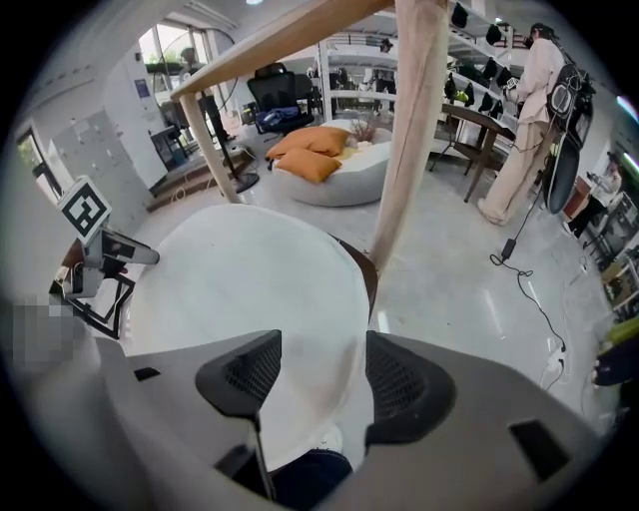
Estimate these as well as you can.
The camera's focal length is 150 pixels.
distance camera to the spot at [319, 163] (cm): 73.6
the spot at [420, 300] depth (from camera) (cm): 57.0
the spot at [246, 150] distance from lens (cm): 168.8
